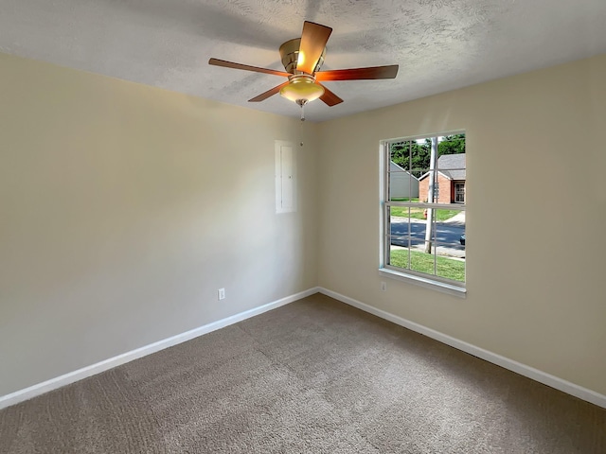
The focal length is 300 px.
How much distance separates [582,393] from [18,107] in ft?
14.6

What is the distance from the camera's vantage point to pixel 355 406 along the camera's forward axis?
208 cm

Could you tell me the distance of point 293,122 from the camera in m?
3.74

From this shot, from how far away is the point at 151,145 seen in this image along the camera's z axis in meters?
2.65

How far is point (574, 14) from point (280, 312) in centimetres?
342

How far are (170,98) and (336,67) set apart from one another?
1552 millimetres

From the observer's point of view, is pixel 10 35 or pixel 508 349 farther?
pixel 508 349

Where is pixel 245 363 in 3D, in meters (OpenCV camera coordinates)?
(-0.50, 1.20, 2.60)

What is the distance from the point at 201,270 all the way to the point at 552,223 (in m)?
3.06

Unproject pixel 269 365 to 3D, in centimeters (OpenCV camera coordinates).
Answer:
(-29, 120, 257)

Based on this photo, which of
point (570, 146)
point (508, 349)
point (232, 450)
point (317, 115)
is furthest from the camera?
point (317, 115)

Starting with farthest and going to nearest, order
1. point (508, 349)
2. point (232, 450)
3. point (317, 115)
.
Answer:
point (317, 115) → point (508, 349) → point (232, 450)

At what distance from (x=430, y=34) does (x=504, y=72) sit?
950mm

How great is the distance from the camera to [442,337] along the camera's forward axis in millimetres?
2914

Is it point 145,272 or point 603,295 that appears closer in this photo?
point 603,295

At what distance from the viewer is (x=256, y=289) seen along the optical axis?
3539 millimetres

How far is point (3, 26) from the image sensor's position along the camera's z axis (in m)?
1.63

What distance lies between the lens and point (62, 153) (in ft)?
7.30

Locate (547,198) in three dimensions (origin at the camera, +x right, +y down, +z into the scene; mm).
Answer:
(1836, -217, 2227)

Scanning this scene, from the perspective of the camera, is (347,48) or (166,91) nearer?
(347,48)

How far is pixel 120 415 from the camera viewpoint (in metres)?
2.00

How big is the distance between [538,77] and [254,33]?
6.89 ft

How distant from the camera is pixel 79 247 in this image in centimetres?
233
